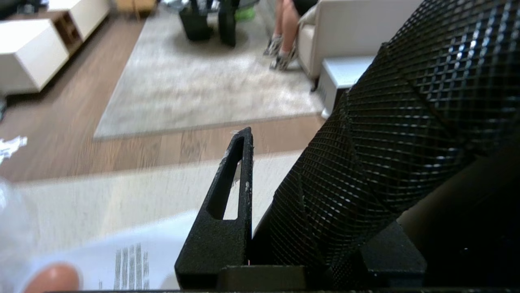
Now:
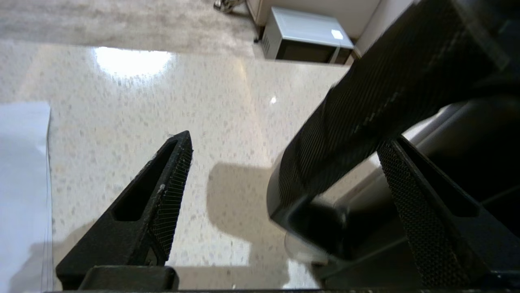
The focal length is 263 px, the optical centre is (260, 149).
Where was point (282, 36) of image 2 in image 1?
[338, 85]
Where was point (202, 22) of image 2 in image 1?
[262, 82]
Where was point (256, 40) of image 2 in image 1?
[312, 90]
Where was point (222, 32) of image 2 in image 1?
[281, 88]
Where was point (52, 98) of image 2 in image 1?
[199, 207]
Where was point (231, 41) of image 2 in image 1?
[290, 95]
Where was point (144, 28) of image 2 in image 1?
[215, 98]
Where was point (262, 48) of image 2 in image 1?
[319, 96]
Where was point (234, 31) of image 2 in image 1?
[291, 86]
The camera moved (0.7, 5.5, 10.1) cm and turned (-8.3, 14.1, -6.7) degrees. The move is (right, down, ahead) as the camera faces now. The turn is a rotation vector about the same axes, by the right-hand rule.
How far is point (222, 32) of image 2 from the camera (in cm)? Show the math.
In image 1: (281, 88)
Lens distortion: small
With the camera's turn undone = (281, 88) rotated by (8.3, -14.1, 6.7) degrees = (225, 45)
Parallax in y = 45 − 32 = 13 px
Pixels from centre = 45 − 149 = -104 px
Depth = (focal length × move down − pixels from centre × move ahead) ÷ parallax = (263 × 5.5 − (-104) × 10.1) ÷ 13 = (1446.5 − (-1050.4)) ÷ 13 = 2496.9 ÷ 13 = 192.1 cm
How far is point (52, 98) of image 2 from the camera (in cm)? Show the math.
In image 1: (199, 207)
Lens distortion: small
With the camera's turn undone = (199, 207) rotated by (8.3, -14.1, 6.7) degrees = (122, 160)
Parallax in x = 122 − 52 = 70 px
Pixels from centre = 122 − 260 = -138 px
Depth = (focal length × move right − pixels from centre × move ahead) ÷ parallax = (263 × 0.7 − (-138) × 10.1) ÷ 70 = (184.1 − (-1393.8)) ÷ 70 = 1577.9 ÷ 70 = 22.5 cm
